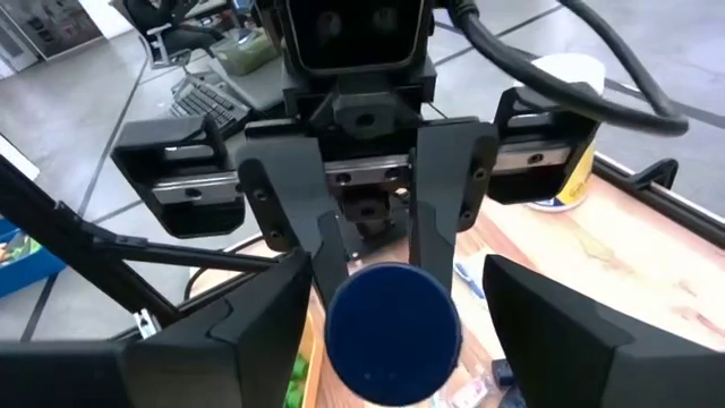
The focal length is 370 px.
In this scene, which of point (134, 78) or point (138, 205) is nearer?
point (138, 205)

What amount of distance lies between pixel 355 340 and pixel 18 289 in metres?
3.313

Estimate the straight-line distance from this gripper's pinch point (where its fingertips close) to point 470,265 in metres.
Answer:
0.473

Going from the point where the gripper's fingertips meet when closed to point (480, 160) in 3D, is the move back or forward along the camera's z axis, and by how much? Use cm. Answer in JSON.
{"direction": "forward", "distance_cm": 2.9}

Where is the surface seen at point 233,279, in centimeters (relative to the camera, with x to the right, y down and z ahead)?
(-22.7, 12.9, 64.5)

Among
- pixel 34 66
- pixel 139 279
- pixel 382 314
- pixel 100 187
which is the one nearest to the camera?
pixel 382 314

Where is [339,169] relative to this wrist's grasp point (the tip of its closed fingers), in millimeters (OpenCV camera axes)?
(-20, -33, 41)

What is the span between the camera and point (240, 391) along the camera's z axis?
62mm

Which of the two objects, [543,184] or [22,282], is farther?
[22,282]

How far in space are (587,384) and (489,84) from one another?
2.865 m

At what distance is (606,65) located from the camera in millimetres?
2375

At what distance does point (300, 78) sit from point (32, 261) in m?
3.068

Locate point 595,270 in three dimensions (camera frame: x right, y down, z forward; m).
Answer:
(0.311, 0.086, 0.490)

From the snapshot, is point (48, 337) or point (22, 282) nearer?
point (48, 337)

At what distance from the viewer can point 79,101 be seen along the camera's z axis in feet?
15.106

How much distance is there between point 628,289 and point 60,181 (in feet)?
13.304

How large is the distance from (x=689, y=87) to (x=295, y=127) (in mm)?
2675

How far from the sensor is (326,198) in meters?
0.127

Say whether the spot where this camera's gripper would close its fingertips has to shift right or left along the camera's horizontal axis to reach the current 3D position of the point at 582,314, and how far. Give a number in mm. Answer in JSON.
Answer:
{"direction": "right", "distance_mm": 30}

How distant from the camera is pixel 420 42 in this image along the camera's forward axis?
137 mm

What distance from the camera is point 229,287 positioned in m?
0.635

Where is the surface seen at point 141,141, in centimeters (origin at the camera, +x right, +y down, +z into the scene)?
(-7.9, -2.3, 13.0)

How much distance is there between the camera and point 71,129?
13.132 ft

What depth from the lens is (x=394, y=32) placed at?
133mm

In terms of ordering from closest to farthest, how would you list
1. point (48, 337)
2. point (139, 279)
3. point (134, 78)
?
1. point (139, 279)
2. point (48, 337)
3. point (134, 78)

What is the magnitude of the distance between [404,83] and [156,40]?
12.593 feet

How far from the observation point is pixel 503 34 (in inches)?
123.66
